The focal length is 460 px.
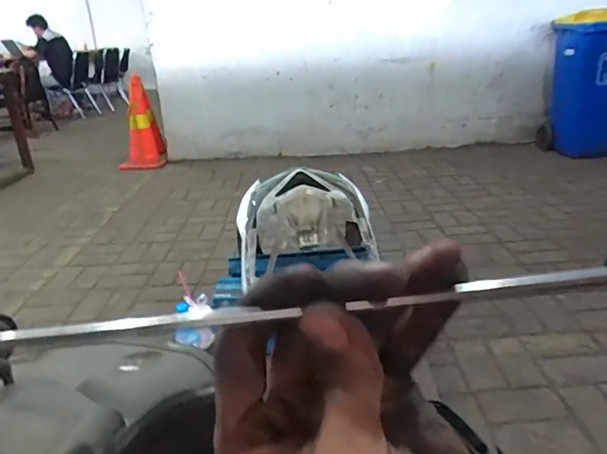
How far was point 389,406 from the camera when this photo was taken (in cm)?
18.6

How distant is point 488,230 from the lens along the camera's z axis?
2.262 m

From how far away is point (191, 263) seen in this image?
1935 mm

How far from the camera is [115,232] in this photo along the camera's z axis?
7.470ft

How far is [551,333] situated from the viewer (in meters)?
1.433

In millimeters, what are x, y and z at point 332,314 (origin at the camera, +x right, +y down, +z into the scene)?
(10, 29, 153)

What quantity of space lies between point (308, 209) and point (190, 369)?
95.9 centimetres

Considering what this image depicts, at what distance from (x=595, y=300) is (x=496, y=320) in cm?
34.1

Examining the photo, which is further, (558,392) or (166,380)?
(558,392)

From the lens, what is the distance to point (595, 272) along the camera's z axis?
0.157m

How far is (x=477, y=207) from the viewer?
2554mm

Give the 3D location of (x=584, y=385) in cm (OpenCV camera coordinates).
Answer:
(76.0, 43.0, 124.0)

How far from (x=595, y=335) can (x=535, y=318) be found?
0.594ft

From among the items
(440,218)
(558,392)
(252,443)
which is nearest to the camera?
(252,443)

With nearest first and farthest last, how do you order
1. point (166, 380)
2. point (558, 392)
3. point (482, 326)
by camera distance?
point (166, 380)
point (558, 392)
point (482, 326)

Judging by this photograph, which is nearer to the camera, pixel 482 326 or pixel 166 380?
pixel 166 380

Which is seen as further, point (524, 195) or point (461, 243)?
point (524, 195)

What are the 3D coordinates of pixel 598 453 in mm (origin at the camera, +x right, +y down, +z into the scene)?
(676, 520, 1052)

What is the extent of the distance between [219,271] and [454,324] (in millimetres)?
952

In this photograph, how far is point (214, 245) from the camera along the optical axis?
2.091 m

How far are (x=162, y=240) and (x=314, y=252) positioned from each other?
1.082m

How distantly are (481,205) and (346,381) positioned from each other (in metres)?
2.632

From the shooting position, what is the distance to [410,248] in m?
2.024
